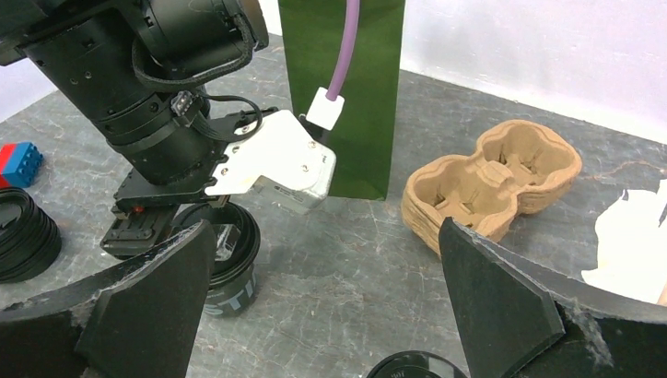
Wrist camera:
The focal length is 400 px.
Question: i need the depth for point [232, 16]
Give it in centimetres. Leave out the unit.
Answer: 19.3

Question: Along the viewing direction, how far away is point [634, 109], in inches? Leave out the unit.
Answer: 23.4

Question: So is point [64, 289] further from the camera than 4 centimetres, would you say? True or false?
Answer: true

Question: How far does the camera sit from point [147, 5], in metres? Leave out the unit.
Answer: 0.189

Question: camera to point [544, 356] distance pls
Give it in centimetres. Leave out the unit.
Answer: 7.8

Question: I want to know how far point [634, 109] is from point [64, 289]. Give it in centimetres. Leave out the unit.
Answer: 73.5

